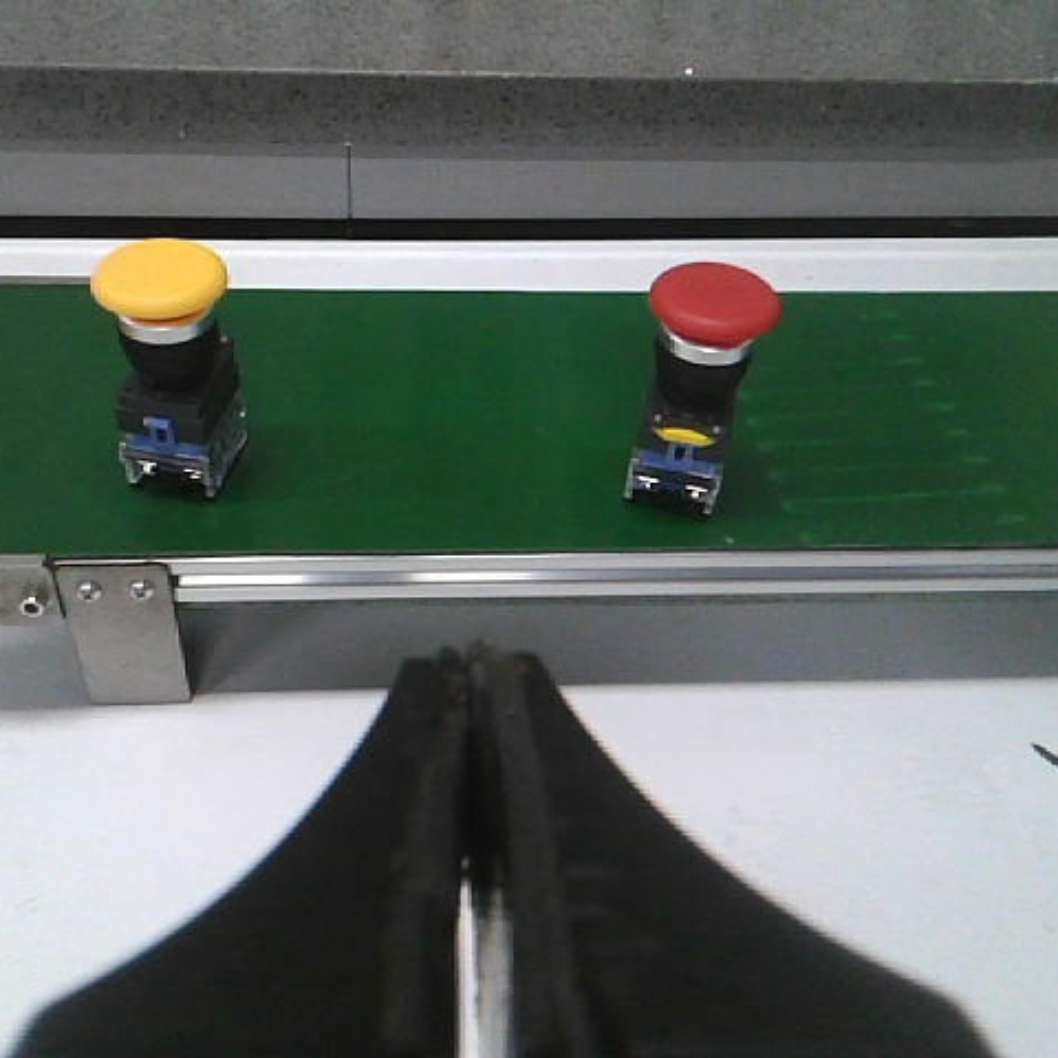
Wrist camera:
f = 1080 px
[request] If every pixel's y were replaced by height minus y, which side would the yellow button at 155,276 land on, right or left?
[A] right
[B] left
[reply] [B] left
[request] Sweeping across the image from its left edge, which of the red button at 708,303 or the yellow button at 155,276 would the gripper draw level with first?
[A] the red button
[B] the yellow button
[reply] [B] the yellow button
